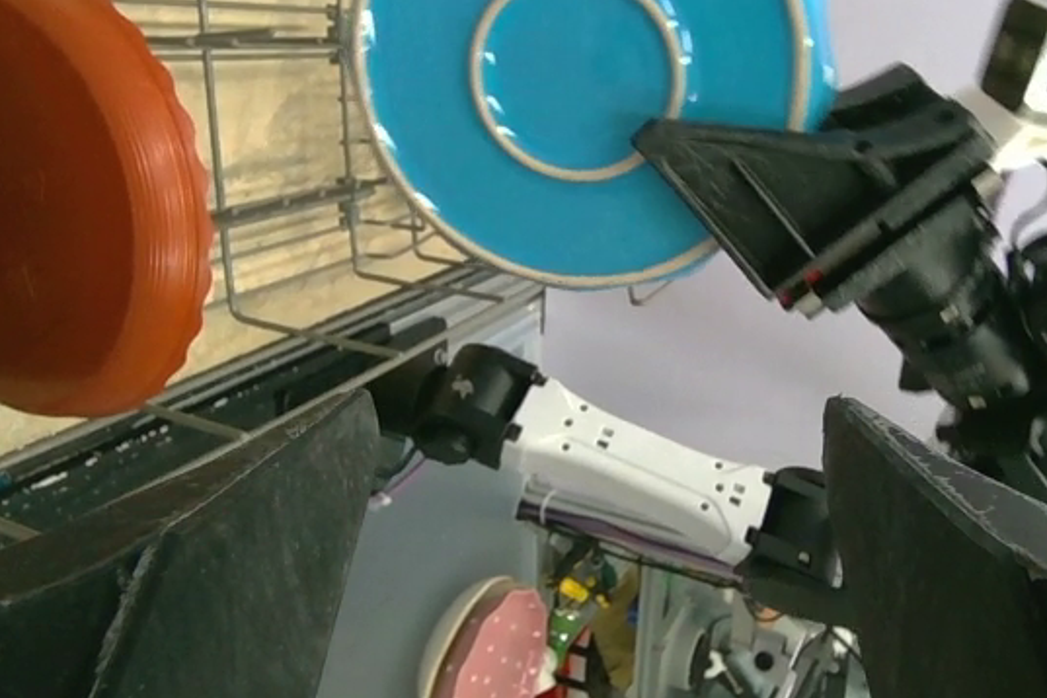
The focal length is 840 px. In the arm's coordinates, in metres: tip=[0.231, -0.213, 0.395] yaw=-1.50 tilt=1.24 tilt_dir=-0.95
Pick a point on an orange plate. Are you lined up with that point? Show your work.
Orange plate: pixel (77, 188)
Going straight down, the gripper lands: left of the image
Gap right in the image ≈ 0.060 m
Gap up in the image ≈ 0.008 m
Image right, in the arm's axes = (cos(yaw), sin(yaw)) = (cos(-1.50), sin(-1.50)) = (0.071, -0.997)
Image up, in the arm's axes = (-sin(yaw), cos(yaw)) = (0.997, 0.071)
Move = gap right × image right + gap up × image up = 0.060 × (0.071, -0.997) + 0.008 × (0.997, 0.071) = (0.012, -0.059) m
Goal = tip + move = (0.231, -0.213) + (0.012, -0.059) = (0.243, -0.272) m
Distance to move = √(0.012² + (-0.059)²) = 0.060 m
Lined up (within 0.02 m)? 0.060 ≥ 0.02, so no
